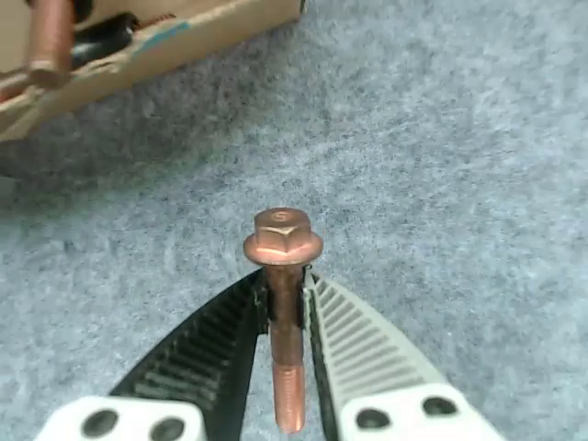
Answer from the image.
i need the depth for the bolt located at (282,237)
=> 11 centimetres
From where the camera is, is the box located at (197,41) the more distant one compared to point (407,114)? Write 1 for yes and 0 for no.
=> 0
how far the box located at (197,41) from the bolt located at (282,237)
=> 6 centimetres
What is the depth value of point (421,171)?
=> 16 centimetres
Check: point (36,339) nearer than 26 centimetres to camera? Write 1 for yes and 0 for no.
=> 1
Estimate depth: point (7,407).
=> 19 centimetres
